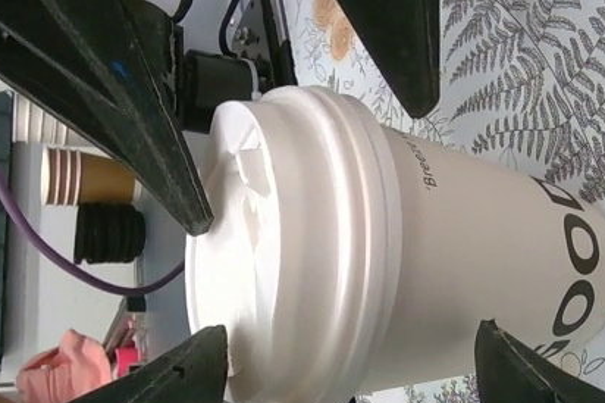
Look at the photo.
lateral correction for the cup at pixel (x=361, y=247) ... right by 0.2 cm
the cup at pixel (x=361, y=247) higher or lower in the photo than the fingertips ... higher
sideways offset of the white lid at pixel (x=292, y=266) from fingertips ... left by 1.2 cm
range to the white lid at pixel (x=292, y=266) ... 12.1 cm
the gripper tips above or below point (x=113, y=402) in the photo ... above
